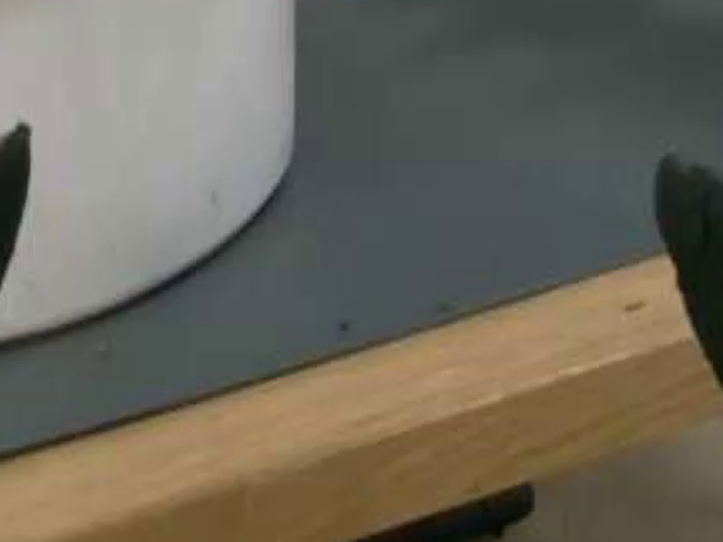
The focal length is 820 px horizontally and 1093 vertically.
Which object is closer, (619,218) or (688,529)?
(619,218)

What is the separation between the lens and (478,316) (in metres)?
0.236

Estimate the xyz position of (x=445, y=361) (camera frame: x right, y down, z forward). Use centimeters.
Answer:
(2.2, 1.8, 22.5)

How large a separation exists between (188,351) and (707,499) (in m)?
1.257

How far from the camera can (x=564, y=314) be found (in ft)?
0.766

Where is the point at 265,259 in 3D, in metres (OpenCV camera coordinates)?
(-0.032, -0.003, 0.271)

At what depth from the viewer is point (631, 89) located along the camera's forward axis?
13.34 inches

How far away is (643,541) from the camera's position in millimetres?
1285

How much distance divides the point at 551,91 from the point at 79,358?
21.0 centimetres

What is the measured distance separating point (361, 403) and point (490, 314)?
4.5 centimetres

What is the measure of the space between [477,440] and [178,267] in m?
0.105

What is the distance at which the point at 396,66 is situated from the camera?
39.9cm

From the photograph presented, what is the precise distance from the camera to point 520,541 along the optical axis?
130.6 cm

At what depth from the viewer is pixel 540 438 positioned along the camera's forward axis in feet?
0.722

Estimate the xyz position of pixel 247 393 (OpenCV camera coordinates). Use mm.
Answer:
(-31, 25, 223)

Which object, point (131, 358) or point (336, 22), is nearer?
point (131, 358)

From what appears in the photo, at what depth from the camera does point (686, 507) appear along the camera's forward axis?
4.334ft

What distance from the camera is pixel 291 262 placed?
0.267 metres

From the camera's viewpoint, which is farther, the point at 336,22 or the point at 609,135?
the point at 336,22

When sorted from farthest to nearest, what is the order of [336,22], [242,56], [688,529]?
[688,529] → [336,22] → [242,56]

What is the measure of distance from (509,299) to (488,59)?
0.172 meters

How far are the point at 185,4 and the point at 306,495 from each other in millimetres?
108

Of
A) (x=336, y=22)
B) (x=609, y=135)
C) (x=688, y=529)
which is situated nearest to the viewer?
(x=609, y=135)
